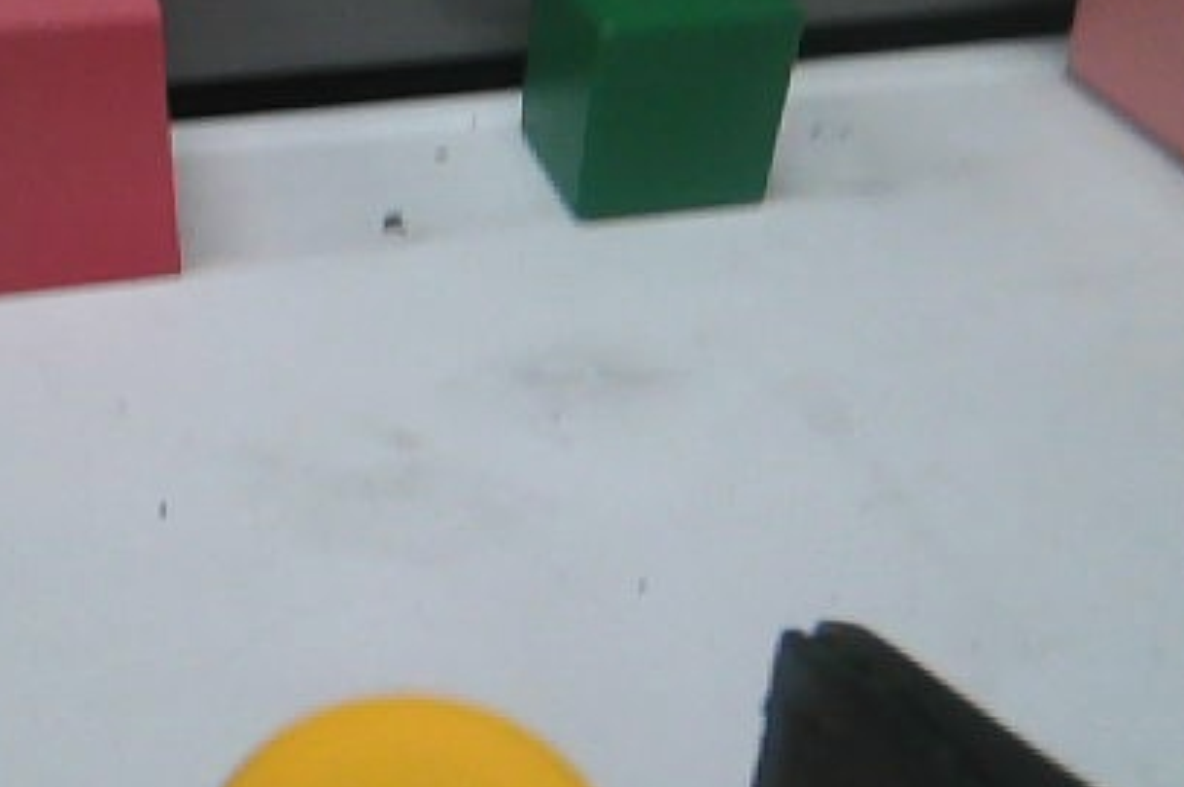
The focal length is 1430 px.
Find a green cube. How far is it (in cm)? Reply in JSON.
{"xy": [663, 30], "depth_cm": 31.8}
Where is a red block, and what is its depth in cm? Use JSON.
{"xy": [10, 56], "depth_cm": 28.3}
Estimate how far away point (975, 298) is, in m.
0.326
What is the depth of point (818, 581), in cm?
25.4
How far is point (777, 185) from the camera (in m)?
0.363
